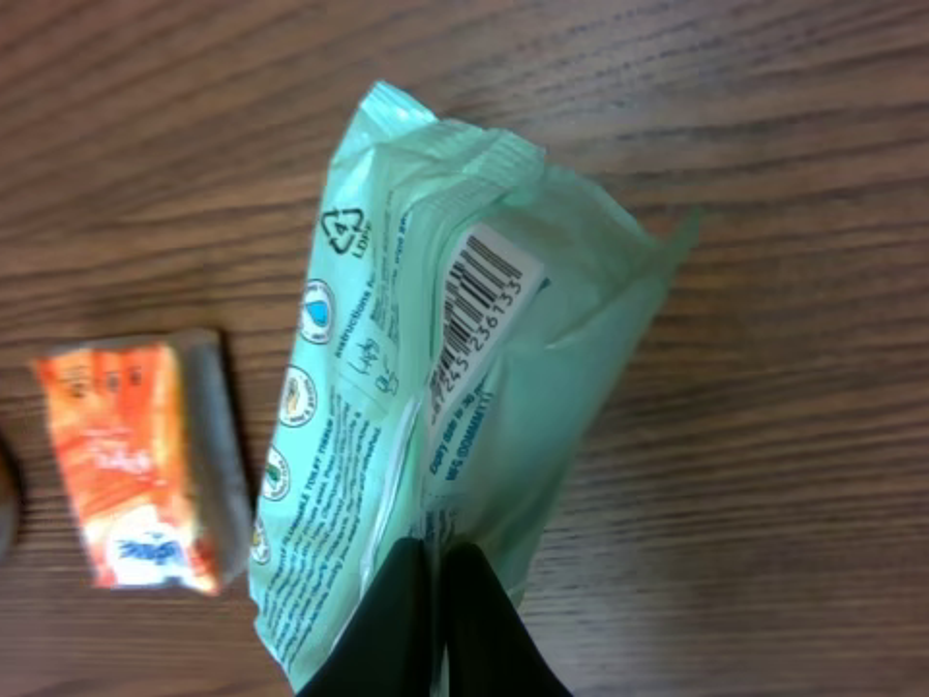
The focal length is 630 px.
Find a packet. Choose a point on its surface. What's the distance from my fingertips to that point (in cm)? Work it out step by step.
Where the fingertips would meet: pixel (444, 576), depth: about 9.5 cm
Packet: pixel (138, 407), depth: about 17.0 cm
Forward = object depth - fingertip depth = 17.0 - 9.5 = 7.5 cm
Right of the fingertips: about -8.3 cm
Down from the fingertips: about -1.8 cm
Straight-line distance = sqrt(forward^2 + right^2 + down^2) = sqrt(7.5^2 + (-8.3)^2 + (-1.8)^2) = 11.3 cm
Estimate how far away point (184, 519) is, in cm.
17.2
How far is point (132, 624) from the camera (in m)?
0.226
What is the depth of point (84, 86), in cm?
18.5
